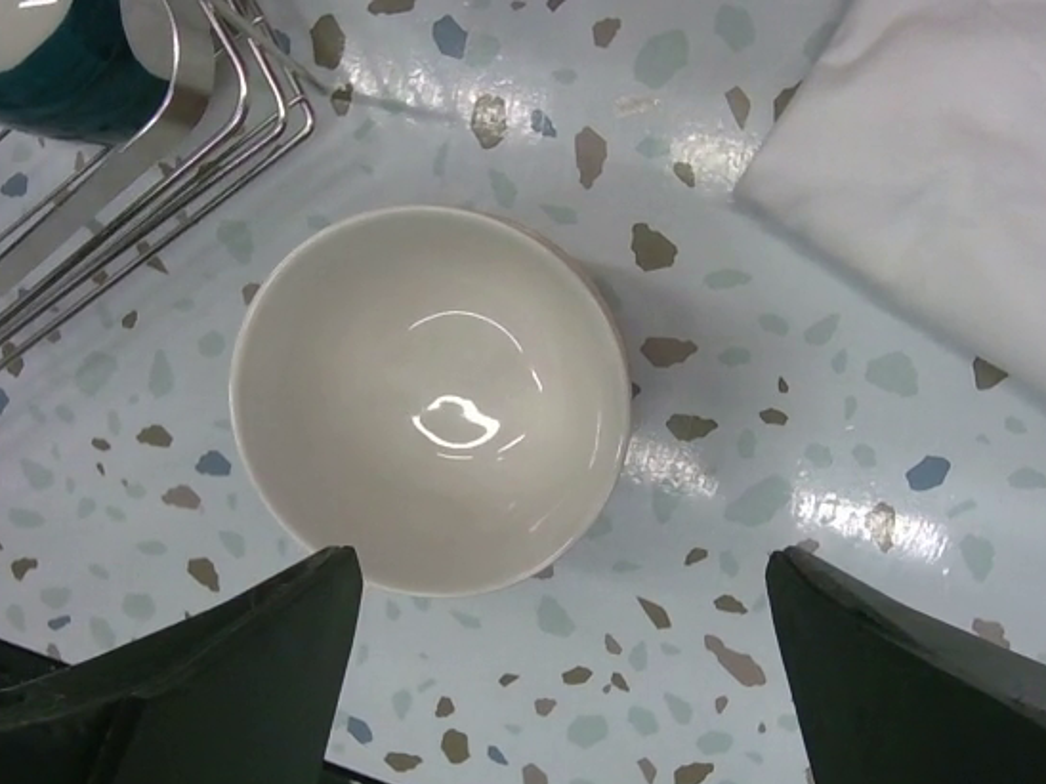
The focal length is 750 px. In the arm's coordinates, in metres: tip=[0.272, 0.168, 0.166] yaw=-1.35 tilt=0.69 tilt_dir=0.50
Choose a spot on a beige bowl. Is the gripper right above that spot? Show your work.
Beige bowl: pixel (432, 399)
Spot straight below the gripper: (618, 478)
Gap right in the picture ≈ -0.078 m
Gap up in the picture ≈ 0.015 m
Picture right, in the arm's axes = (cos(yaw), sin(yaw)) = (cos(-1.35), sin(-1.35)) = (0.219, -0.976)
Picture up, in the arm's axes = (-sin(yaw), cos(yaw)) = (0.976, 0.219)
Move = gap right * picture right + gap up * picture up = -0.078 * (0.219, -0.976) + 0.015 * (0.976, 0.219) = (-0.002, 0.079) m
New position = tip + move = (0.272, 0.168) + (-0.002, 0.079) = (0.270, 0.247) m
Distance to move = sqrt((-0.002)^2 + 0.079^2) = 0.079 m
Lined up (within 0.02 m)? 0.079 >= 0.02, so no
